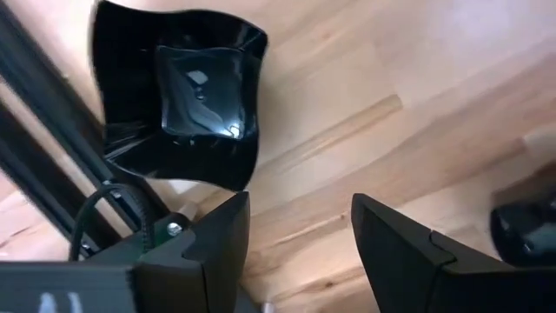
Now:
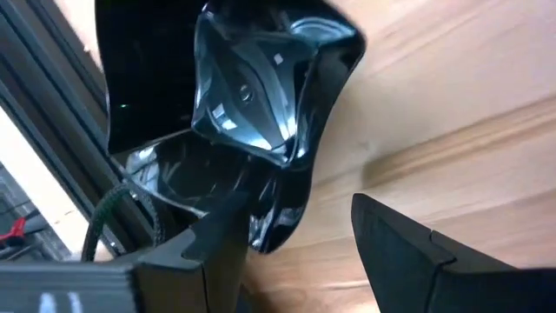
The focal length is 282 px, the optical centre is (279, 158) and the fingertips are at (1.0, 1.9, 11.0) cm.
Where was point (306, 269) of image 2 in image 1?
[259, 233]
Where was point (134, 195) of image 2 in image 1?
[115, 193]
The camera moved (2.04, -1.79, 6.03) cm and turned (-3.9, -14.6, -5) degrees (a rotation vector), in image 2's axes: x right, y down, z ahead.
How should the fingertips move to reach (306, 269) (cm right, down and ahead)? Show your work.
Match in image 1: (259, 233)
Lens distortion: small
Without the rotation = (259, 233) rotated by (3.9, 14.6, 5) degrees = (325, 215)
Disparity in y = 215 - 269 = -54 px
Pixels from centre = 215 - 158 = 57 px
Depth = (focal length * move down - pixels from centre * move ahead) / disparity = (282 * (-1.79) - 57 * 6.03) / (-54) = (-504.78 - 343.71) / (-54) = -848.49 / (-54) = 15.7 cm
Right of the camera = (x - centre x) * depth / focal length = (306 - 279) * 15.7 / 282 = 1.5 cm
Down from the camera = (y - centre y) * depth / focal length = (269 - 158) * 15.7 / 282 = 6.2 cm
Offset = (right, down, depth) - fingertips = (1.5, 6.2, 15.7) - (1.0, 1.9, 11.0) = (0.5, 4.3, 4.7) cm
Between the fingers? no
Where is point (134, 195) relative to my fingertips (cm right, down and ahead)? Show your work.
Match in image 1: (115, 193)
Lens distortion: small
Without the rotation = (115, 193) rotated by (3.9, 14.6, 5) degrees = (199, 161)
Disparity in x = 199 - 134 = 65 px
Pixels from centre = 199 - 279 = -80 px
Depth = (focal length * move right - pixels from centre * move ahead) / disparity = (282 * 2.04 - (-80) * 6.03) / 65 = (575.28 - (-482.4)) / 65 = 1057.68 / 65 = 16.3 cm
Right of the camera = (x - centre x) * depth / focal length = (134 - 279) * 16.3 / 282 = -8.4 cm
Down from the camera = (y - centre y) * depth / focal length = (195 - 158) * 16.3 / 282 = 2.1 cm
Offset = (right, down, depth) - fingertips = (-8.4, 2.1, 16.3) - (1.0, 1.9, 11.0) = (-9.4, 0.2, 5.3) cm
Between the fingers? no
